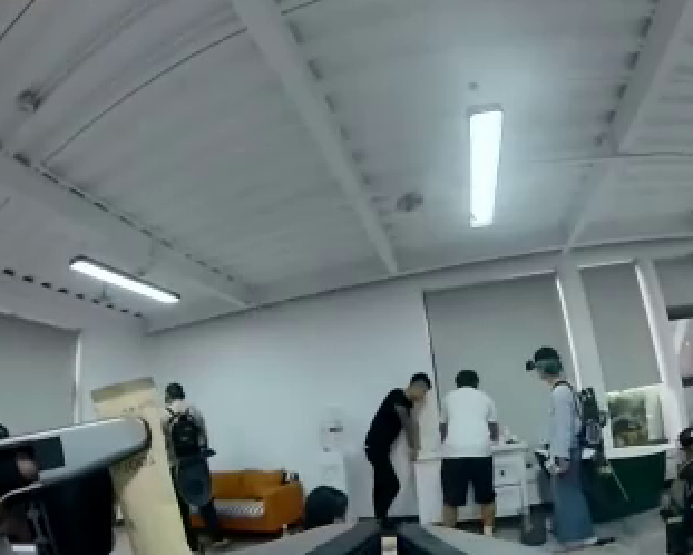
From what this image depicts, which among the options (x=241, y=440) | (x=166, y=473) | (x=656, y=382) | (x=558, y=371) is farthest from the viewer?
(x=241, y=440)

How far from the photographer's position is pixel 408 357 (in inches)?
134.15

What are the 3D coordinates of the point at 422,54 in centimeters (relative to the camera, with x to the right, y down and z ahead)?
(35.5, -117.3, 165.6)

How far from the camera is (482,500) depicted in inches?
79.95

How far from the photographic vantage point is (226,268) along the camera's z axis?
3.676m

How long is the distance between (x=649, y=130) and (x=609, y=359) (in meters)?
2.181

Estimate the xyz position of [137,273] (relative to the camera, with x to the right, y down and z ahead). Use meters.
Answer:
(-2.261, -0.130, 3.483)

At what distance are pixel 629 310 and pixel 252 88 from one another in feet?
12.550

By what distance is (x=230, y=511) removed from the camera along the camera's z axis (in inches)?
107.07

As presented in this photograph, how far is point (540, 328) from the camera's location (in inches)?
123.61

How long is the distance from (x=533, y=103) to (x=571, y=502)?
8.627 ft

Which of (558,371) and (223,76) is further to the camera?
(558,371)

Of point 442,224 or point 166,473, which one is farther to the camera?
point 442,224

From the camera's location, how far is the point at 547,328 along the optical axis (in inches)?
122.66

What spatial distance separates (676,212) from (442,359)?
305.8 cm

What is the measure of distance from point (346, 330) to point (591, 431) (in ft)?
8.567

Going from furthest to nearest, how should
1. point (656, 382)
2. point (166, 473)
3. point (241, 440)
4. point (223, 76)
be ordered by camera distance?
point (241, 440)
point (656, 382)
point (223, 76)
point (166, 473)

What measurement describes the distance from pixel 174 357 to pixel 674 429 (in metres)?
6.068

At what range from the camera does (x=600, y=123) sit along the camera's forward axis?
1.930 m

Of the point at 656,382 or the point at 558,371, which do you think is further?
the point at 656,382

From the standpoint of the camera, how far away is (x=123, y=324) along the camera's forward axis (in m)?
4.314

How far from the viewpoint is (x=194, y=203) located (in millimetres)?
2638

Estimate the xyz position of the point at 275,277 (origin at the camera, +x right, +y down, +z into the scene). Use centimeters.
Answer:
(-82.6, -1.2, 396.7)
